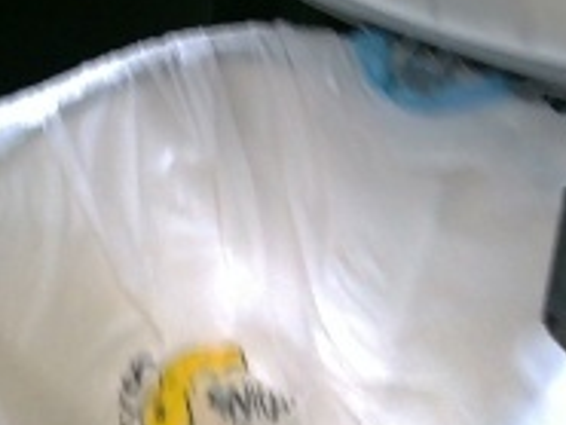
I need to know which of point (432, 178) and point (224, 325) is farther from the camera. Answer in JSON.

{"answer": "point (224, 325)"}

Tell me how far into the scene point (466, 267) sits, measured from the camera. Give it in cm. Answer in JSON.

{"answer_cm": 26.8}

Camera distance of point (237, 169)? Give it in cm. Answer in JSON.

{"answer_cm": 30.5}

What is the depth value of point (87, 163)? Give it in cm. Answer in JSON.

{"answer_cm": 25.2}

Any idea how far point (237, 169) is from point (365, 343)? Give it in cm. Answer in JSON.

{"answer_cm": 10.1}

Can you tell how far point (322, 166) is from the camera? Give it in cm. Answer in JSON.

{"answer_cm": 29.1}

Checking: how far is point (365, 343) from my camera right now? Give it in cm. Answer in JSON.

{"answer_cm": 31.9}

